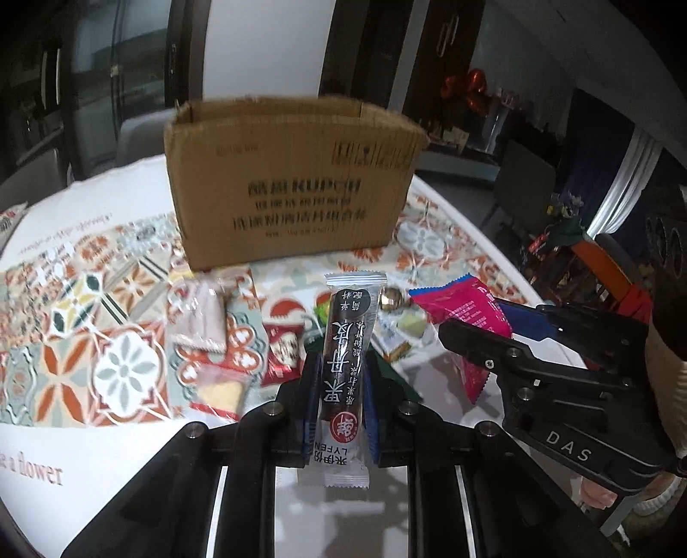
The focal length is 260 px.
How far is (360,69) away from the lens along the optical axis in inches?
93.85

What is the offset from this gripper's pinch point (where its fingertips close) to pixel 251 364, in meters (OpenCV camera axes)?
(-0.069, 0.022, 0.063)

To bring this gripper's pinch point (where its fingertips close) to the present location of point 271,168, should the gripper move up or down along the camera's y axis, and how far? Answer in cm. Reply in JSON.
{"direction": "up", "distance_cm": 13.2}

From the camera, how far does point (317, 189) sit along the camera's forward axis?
219mm

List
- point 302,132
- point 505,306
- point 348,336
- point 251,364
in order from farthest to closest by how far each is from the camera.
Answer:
1. point 251,364
2. point 302,132
3. point 505,306
4. point 348,336

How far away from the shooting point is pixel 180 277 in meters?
0.24

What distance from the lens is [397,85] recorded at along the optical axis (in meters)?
1.94

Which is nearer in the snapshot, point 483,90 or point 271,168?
point 271,168

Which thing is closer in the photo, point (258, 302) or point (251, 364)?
point (251, 364)

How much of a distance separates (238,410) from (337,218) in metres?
0.19

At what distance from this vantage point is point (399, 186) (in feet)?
0.81

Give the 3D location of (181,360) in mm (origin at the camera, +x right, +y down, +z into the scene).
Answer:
(-129, 56, 181)

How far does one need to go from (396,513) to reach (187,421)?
0.16 m

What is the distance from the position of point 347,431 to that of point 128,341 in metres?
0.21

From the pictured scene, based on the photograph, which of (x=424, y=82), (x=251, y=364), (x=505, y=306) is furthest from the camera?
(x=424, y=82)

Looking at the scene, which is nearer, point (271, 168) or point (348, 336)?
point (348, 336)

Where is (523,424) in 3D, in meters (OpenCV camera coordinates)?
(0.067, 0.048, 0.070)

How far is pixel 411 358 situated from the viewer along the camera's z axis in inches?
8.67

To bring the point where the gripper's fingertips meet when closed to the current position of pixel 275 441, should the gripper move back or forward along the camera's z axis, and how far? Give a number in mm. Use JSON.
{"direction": "back", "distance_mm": 63}

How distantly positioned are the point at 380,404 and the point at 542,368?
0.237ft

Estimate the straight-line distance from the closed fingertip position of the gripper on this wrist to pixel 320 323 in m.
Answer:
0.10

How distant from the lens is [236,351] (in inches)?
7.77

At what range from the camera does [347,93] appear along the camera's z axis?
276.1cm

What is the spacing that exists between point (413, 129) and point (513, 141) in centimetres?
132.6

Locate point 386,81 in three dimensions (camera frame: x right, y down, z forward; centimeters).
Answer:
(48.4, -218.7, 207.8)

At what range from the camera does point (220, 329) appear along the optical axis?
19.7cm

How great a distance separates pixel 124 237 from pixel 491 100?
10.923 ft
